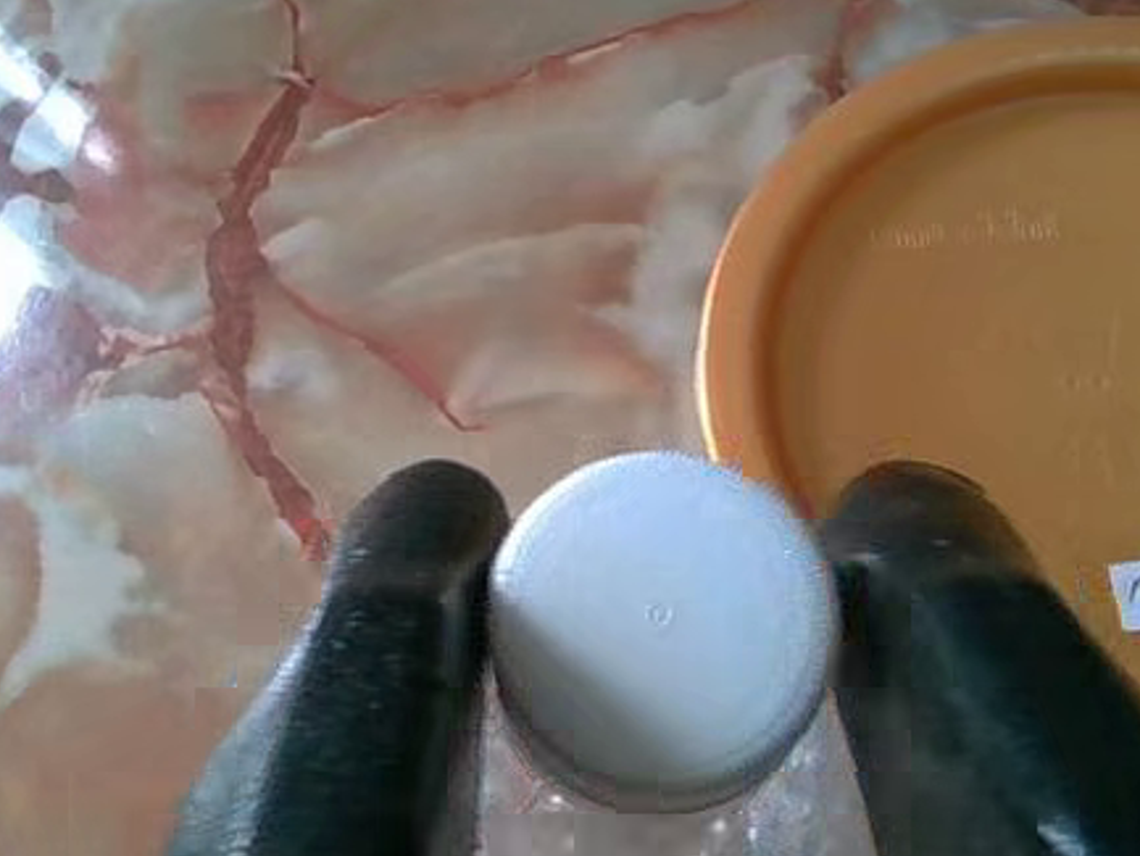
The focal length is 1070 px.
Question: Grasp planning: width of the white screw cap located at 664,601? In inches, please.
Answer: 1.1 inches

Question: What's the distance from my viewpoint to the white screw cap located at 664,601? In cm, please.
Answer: 8.5 centimetres

